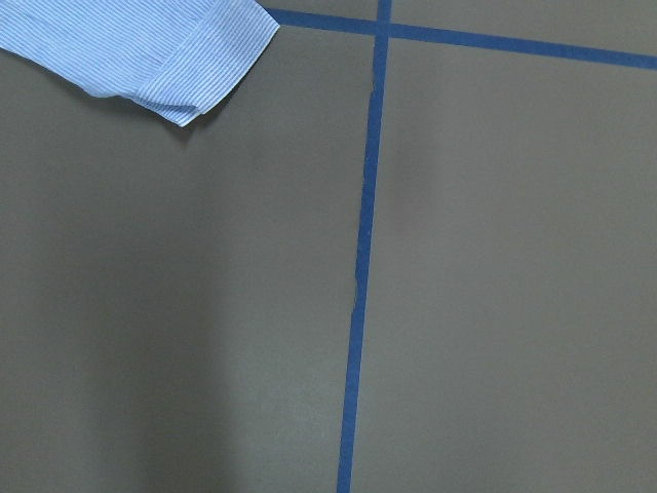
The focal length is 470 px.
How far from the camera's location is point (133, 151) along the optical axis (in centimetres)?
32.7

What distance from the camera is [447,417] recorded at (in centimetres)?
35.7

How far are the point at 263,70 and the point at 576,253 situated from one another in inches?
10.60

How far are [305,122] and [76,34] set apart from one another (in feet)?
0.54

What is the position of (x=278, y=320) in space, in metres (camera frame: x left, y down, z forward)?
(0.037, 0.055, 0.341)

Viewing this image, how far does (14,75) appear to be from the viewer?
0.32 meters

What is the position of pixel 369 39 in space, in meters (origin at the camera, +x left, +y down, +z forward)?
(-0.028, -0.147, 0.339)

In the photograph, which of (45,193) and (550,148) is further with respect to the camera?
(550,148)

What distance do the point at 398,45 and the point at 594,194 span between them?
18.6cm

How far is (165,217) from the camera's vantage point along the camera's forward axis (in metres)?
0.33

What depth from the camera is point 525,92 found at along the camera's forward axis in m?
0.35

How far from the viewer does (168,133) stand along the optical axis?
329 mm

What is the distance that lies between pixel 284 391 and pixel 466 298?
15.1 cm

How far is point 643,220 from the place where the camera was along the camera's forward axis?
14.40 inches

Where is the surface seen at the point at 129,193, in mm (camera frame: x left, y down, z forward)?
(138, -35, 328)

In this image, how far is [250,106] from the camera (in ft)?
1.09

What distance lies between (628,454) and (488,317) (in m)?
0.16

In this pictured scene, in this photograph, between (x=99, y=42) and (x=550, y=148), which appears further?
(x=550, y=148)

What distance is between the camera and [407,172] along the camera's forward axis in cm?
34.6

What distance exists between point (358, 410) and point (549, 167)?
23.0 centimetres
